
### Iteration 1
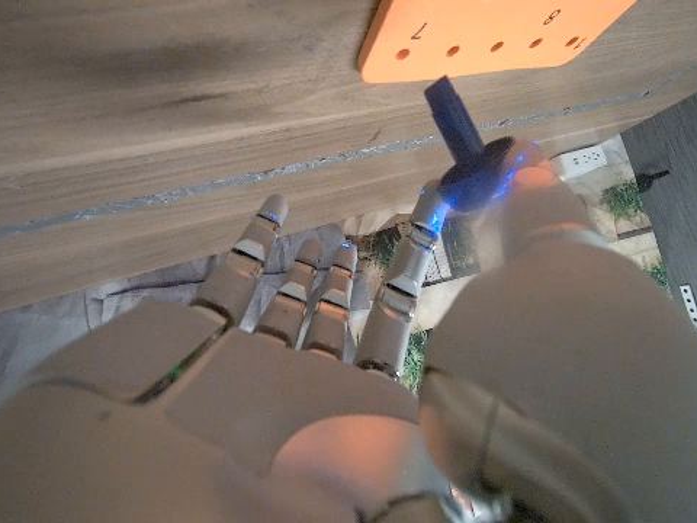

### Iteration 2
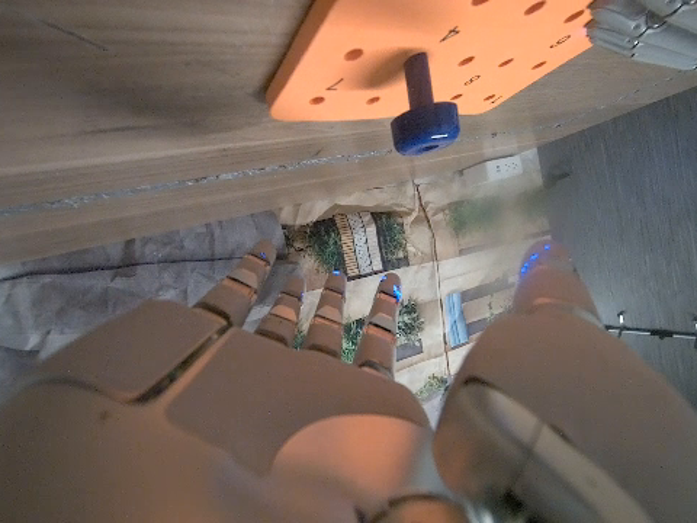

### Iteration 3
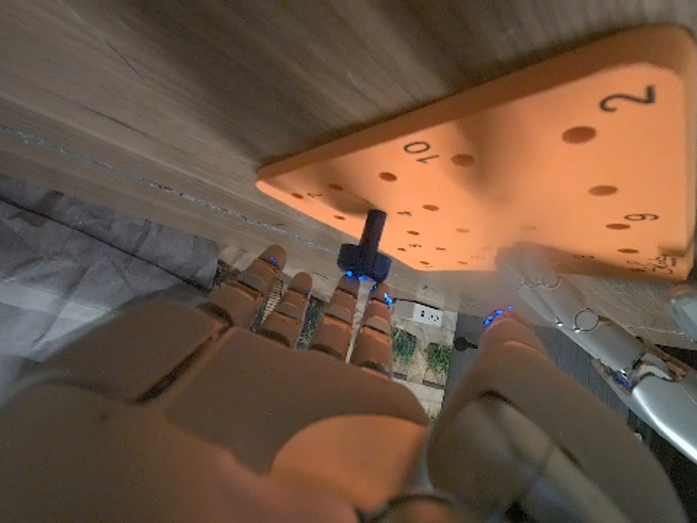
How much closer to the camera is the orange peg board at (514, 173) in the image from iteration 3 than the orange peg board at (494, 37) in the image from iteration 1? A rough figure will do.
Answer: 9cm.
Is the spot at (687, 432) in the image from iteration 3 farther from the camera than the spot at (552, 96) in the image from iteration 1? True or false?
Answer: False.
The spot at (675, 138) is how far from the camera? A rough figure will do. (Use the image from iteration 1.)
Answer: 166cm.
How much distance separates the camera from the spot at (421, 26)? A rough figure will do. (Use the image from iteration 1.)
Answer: 20cm.
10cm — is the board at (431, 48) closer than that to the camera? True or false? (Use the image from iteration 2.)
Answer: False.
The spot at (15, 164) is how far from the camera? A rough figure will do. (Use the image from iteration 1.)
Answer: 20cm.
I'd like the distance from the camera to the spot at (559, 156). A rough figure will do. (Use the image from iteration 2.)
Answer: 198cm.
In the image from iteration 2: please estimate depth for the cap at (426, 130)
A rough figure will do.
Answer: 17cm.
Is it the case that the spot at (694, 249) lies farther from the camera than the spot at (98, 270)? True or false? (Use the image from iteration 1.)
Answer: True.
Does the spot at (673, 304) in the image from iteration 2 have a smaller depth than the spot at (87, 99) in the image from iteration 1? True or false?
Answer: False.
